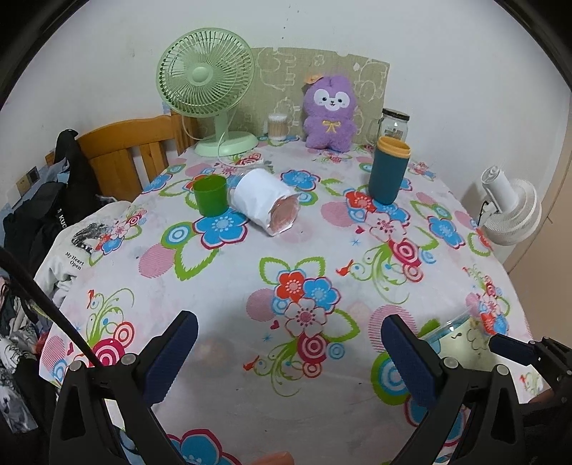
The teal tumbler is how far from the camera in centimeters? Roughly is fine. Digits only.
31
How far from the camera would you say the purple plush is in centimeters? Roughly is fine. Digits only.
46
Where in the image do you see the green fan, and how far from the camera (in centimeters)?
column 206, row 75, 31 cm
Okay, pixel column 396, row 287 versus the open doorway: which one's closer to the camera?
not in the image
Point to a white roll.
column 263, row 200
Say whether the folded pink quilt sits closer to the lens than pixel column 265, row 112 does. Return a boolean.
no folded pink quilt in view
